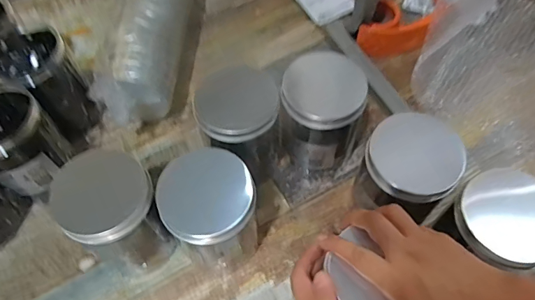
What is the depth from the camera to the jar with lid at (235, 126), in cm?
54.2
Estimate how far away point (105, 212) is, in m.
0.434
